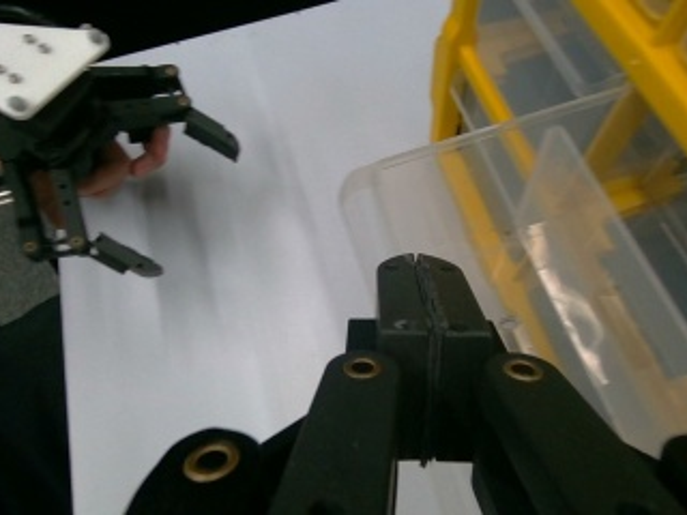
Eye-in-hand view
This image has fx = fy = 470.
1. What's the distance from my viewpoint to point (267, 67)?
around 44.8 centimetres
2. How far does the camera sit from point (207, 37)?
around 47.2 centimetres
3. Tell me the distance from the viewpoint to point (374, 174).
around 15.0 centimetres
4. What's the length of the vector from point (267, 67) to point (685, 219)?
around 37.2 centimetres
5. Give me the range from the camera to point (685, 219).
around 20.4 centimetres
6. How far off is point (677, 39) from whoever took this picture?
around 13.4 centimetres
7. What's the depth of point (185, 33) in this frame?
around 51.5 centimetres
